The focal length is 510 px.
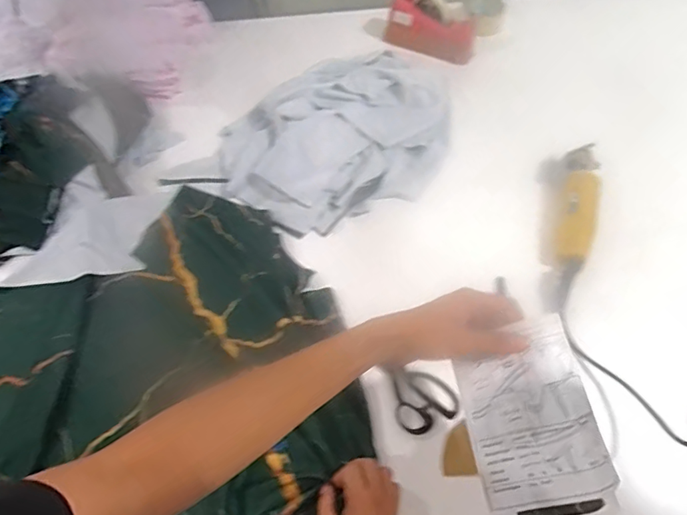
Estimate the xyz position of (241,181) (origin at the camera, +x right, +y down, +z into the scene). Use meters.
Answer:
(-0.173, -0.132, 0.905)

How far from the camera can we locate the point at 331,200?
871mm

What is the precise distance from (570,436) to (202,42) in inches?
42.69

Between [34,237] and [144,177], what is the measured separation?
0.640 feet

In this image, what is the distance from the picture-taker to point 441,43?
1119mm

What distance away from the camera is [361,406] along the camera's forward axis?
67.0 centimetres

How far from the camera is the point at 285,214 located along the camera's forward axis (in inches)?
34.30

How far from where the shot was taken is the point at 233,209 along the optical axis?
89.9cm

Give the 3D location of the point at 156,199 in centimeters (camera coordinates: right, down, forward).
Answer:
(-31.4, -9.8, 90.0)

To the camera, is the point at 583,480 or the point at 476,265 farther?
the point at 476,265

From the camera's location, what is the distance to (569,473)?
419 mm

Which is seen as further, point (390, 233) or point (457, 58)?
point (457, 58)

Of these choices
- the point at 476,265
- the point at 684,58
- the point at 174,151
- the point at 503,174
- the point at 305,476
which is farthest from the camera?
the point at 684,58

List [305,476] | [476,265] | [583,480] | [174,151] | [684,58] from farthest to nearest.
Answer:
[684,58] → [174,151] → [476,265] → [305,476] → [583,480]

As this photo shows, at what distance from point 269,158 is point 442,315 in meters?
0.522

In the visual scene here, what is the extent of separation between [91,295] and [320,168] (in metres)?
0.412

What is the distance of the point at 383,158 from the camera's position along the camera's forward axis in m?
0.912

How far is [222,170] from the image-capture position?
0.946 meters

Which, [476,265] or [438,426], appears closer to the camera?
[438,426]

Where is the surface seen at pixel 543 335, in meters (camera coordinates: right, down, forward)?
(0.184, 0.072, 0.445)

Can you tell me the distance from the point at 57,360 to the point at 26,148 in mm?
357

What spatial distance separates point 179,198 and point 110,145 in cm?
18.3

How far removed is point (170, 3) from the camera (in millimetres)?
1174
